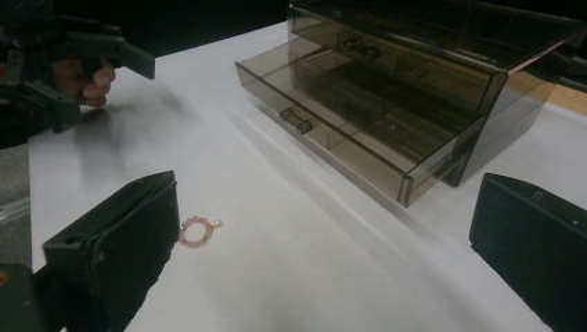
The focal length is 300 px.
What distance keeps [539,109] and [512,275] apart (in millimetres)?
286

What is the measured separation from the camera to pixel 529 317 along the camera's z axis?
17.8 centimetres

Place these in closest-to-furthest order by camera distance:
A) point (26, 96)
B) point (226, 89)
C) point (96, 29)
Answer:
point (26, 96)
point (96, 29)
point (226, 89)

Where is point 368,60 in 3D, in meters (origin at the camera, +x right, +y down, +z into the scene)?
(0.067, -0.093, 0.265)

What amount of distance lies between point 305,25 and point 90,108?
0.940ft

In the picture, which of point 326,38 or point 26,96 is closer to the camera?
point 26,96

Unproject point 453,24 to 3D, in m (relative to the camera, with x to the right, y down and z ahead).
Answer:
(0.170, -0.150, 0.316)

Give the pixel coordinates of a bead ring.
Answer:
(197, 230)

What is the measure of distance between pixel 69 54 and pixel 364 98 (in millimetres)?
285

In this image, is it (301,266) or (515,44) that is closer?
(301,266)

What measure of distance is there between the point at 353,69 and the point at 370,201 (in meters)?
0.126

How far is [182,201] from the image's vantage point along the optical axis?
0.849 feet

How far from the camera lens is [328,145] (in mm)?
246

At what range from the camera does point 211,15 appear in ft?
1.962

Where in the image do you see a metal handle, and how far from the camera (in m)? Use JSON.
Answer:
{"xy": [296, 121], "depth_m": 0.259}

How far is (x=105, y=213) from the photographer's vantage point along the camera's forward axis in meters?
0.065

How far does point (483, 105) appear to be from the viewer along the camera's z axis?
0.660 ft

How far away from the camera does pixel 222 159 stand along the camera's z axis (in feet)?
0.968

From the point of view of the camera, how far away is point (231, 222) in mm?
240
